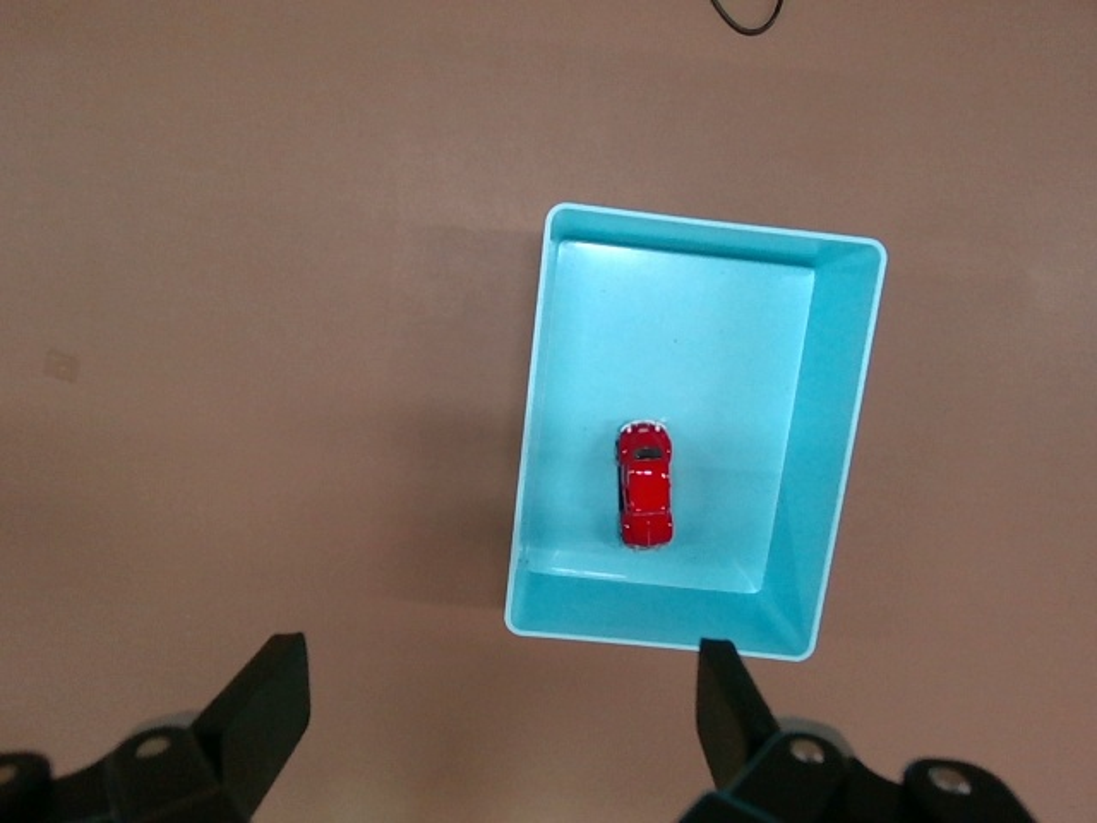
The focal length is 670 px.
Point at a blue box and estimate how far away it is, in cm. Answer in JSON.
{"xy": [725, 333], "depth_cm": 56.8}
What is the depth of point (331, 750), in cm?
62.7
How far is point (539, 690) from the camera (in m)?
0.618
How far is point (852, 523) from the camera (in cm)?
59.5
